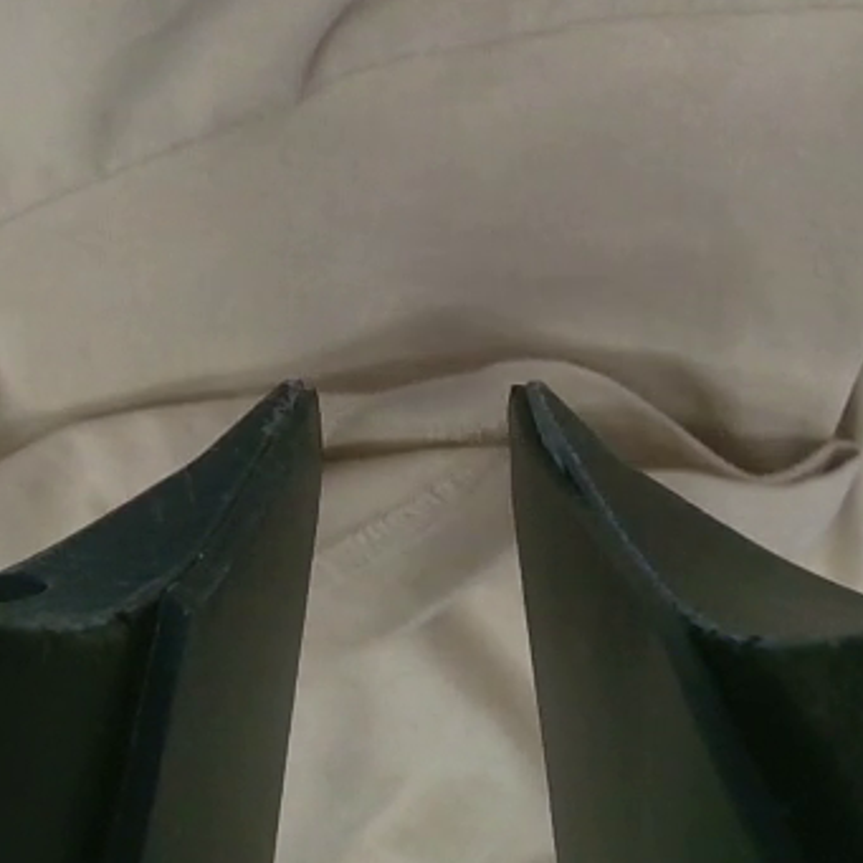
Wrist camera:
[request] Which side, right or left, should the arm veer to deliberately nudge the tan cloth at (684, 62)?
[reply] Right
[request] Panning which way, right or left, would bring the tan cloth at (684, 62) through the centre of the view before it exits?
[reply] Right
